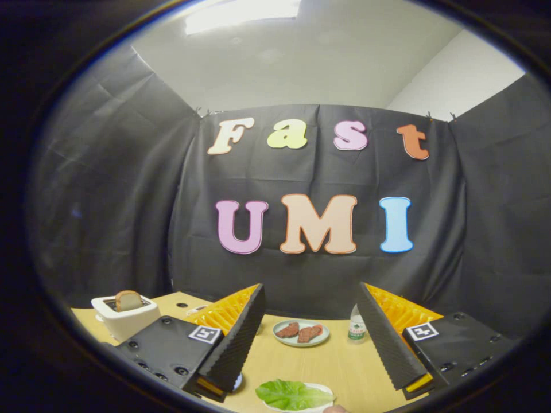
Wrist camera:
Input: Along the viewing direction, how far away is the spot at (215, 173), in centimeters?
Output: 106.9 cm
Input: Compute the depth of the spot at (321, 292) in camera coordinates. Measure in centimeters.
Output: 76.7 cm
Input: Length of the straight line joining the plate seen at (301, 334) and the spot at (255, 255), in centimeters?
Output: 48.0 cm
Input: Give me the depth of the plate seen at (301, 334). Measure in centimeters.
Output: 50.9 cm
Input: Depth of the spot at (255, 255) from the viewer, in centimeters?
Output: 89.2 cm
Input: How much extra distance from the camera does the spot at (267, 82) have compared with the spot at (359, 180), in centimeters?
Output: 90.6 cm
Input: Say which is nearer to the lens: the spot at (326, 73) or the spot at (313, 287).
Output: The spot at (313, 287)
